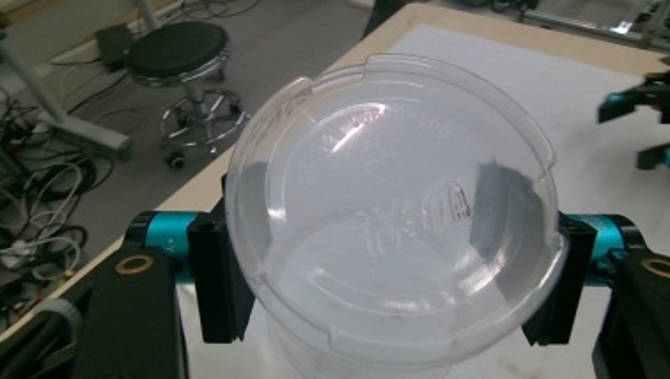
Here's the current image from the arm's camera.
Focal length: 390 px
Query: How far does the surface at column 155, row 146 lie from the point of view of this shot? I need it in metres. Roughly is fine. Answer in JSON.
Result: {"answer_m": 1.5}
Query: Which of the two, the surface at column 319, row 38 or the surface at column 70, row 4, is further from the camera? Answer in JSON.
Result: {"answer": "surface at column 319, row 38"}
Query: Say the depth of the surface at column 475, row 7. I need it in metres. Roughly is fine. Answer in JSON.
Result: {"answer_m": 1.9}
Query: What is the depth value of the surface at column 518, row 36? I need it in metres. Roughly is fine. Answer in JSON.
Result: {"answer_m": 0.7}
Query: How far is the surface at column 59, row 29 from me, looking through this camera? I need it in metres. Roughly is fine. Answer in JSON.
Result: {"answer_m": 1.4}
